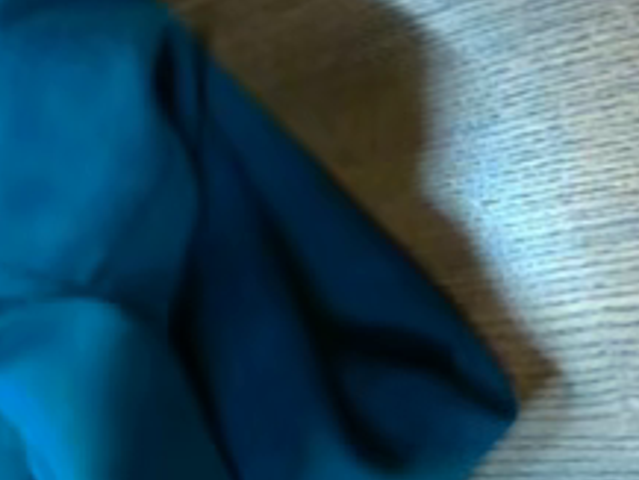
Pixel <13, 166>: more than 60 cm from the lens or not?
no
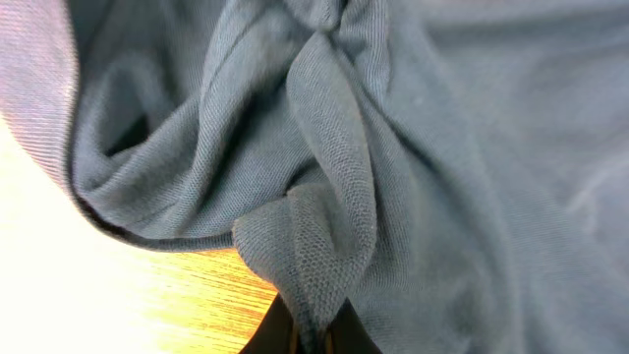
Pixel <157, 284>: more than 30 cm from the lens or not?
no
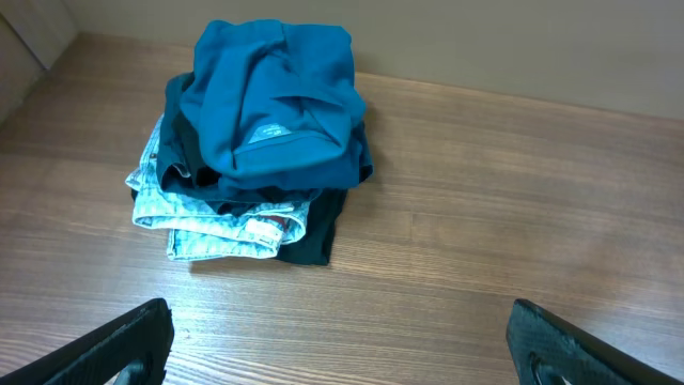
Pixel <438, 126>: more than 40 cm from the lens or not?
yes
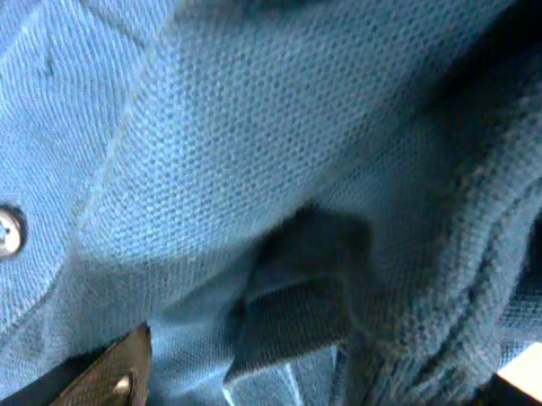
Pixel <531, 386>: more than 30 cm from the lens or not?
no
